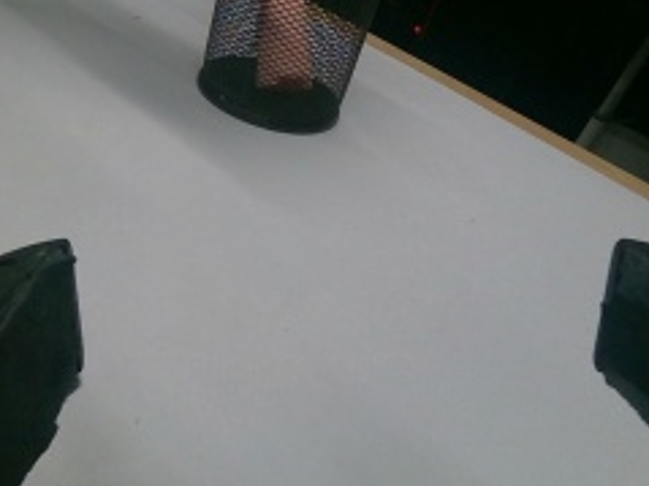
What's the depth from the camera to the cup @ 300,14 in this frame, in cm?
27.6 cm.
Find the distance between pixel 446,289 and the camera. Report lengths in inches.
The camera is 9.7 in from pixel 446,289.
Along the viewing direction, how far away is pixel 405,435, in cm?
Maybe 17.9 cm.
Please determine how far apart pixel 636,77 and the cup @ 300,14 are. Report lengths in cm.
Just about 154.3 cm.
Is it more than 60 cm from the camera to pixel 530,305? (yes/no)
no
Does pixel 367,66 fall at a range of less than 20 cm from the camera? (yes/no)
no
